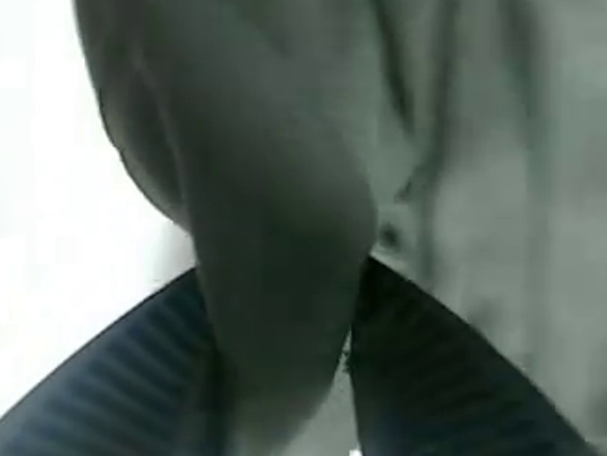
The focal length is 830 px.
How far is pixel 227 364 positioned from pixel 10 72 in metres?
0.070

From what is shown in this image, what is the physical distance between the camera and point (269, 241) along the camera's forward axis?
0.133 metres

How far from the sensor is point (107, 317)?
0.170 metres

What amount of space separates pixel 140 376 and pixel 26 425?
15mm

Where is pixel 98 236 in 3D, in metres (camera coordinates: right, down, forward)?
(-0.039, 0.001, 0.162)

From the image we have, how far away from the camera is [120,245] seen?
163mm

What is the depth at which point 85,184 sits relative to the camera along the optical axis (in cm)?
15.7

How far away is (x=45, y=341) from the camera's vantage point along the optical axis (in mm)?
170

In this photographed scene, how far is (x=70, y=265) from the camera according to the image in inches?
6.44

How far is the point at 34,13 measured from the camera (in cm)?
14.2

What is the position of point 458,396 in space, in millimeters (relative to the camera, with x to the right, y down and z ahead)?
(18, 19, 100)

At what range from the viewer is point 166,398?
99mm

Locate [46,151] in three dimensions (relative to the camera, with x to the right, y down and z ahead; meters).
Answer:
(-0.047, -0.014, 0.153)

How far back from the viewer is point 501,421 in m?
0.095

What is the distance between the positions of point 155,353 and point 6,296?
69 millimetres
